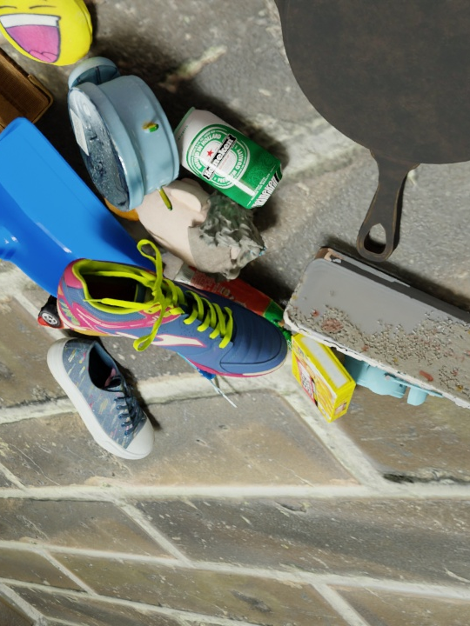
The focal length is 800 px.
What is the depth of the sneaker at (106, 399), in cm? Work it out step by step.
Opposite edges: (64, 338), (142, 458)
Actual span across the view ≈ 21.0 cm
Apparent span = √((142 − 64)² + (458 − 338)²) = 143 px
Depth = focal length × actual span / apparent span = 800 × 21.0 / 143 = 117.5 cm
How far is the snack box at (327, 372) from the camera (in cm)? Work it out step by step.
Opposite edges: (292, 335), (347, 410)
Actual span across the view ≈ 9.9 cm
Apparent span = √((347 − 292)² + (410 − 335)²) = 93 px
Depth = focal length × actual span / apparent span = 800 × 9.9 / 93 = 85.2 cm
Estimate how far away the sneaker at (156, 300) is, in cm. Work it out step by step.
Opposite edges: (63, 272), (287, 343)
Actual span across the view ≈ 23.1 cm
Apparent span = √((287 − 63)² + (343 − 272)²) = 235 px
Depth = focal length × actual span / apparent span = 800 × 23.1 / 235 = 78.6 cm
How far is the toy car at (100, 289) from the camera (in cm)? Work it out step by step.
Opposite edges: (43, 304), (152, 324)
Actual span across the view ≈ 13.4 cm
Apparent span = √((152 − 43)² + (324 − 304)²) = 111 px
Depth = focal length × actual span / apparent span = 800 × 13.4 / 111 = 96.6 cm
